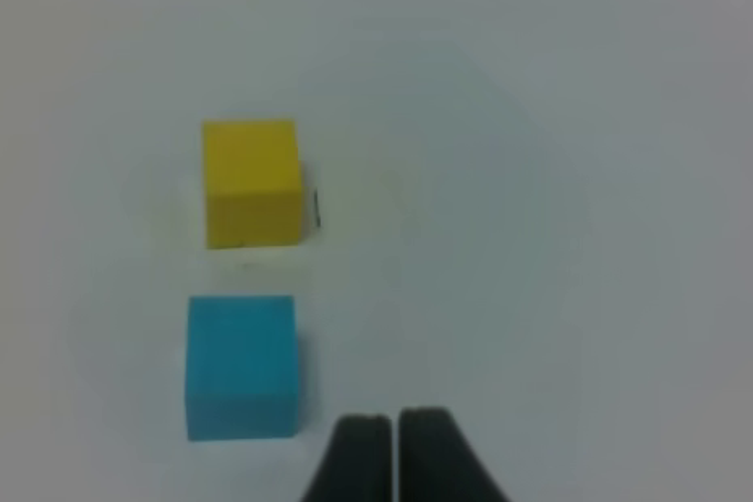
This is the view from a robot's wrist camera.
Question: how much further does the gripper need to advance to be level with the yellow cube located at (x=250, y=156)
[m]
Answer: That'd be 0.276 metres.

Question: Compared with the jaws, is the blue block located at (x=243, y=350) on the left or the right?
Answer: Going by the photo, left.

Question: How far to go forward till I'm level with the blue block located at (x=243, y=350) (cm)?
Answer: Still 20.0 centimetres.

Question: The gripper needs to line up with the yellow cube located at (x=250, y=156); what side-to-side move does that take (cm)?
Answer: Close to 4.3 centimetres to the left.

